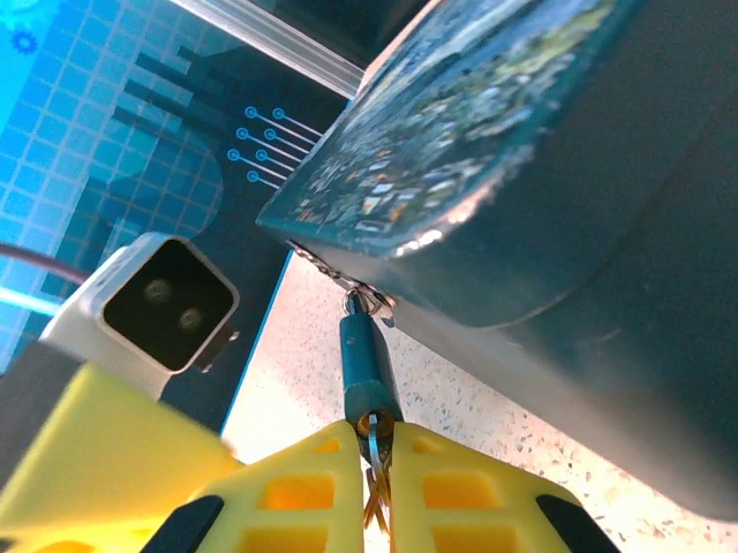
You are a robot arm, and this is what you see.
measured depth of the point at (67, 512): 8.0 centimeters
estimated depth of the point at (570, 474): 13.9 centimeters
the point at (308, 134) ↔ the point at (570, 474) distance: 69.5 centimeters
